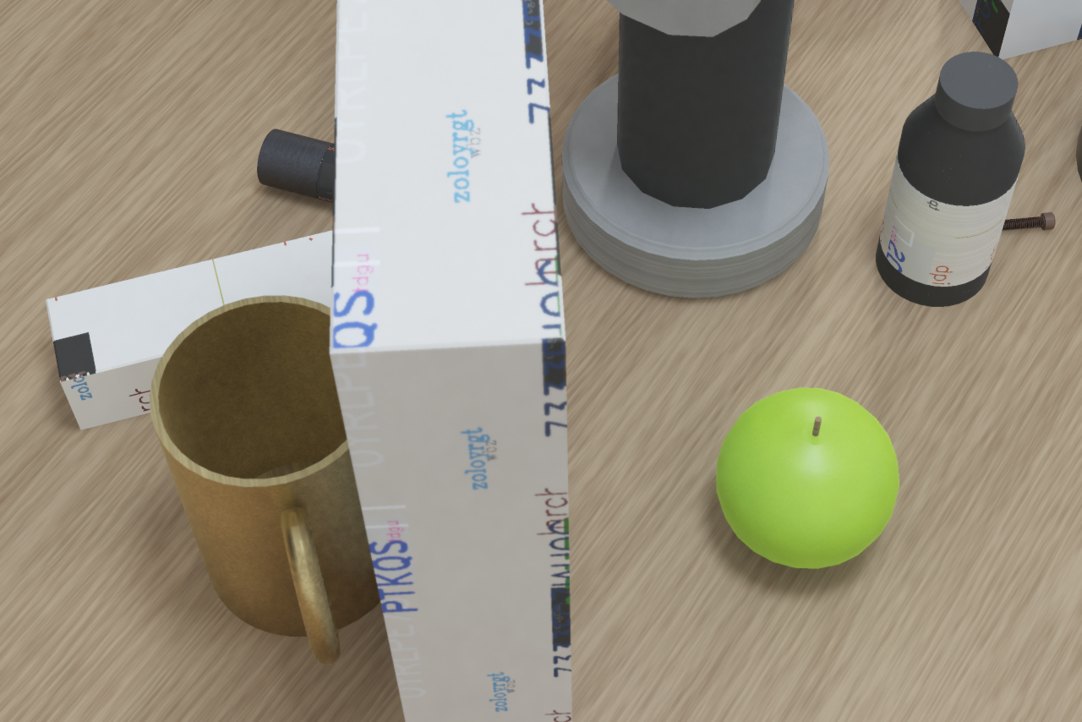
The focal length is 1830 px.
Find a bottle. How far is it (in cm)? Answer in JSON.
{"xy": [952, 183], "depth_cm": 72.5}
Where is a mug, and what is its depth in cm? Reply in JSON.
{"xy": [262, 425], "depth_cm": 72.0}
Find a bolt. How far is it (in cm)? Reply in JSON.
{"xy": [1032, 222], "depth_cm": 80.9}
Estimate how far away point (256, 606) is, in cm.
69.3
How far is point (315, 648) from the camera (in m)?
0.639
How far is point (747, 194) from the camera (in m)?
0.783
